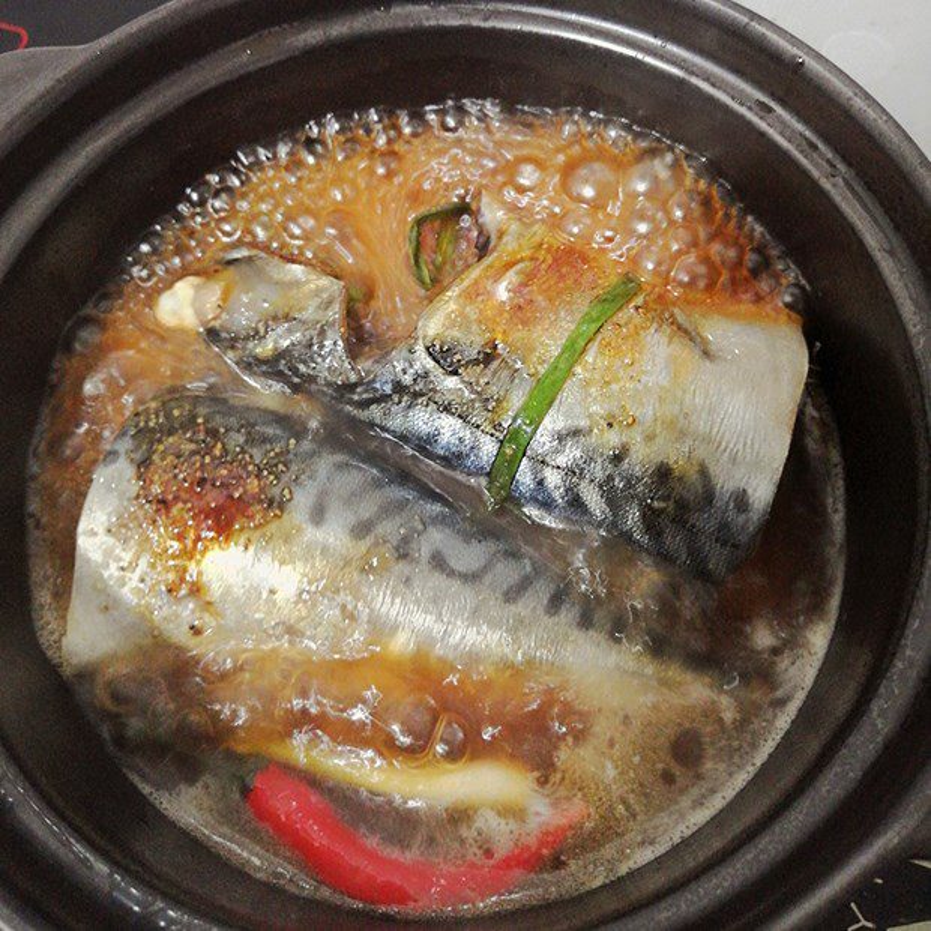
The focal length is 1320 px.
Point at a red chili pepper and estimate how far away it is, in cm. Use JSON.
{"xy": [391, 867], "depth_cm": 28.5}
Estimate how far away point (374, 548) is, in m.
0.29
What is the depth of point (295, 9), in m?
0.30
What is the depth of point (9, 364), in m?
0.30
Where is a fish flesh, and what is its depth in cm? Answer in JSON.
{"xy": [343, 605], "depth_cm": 28.8}
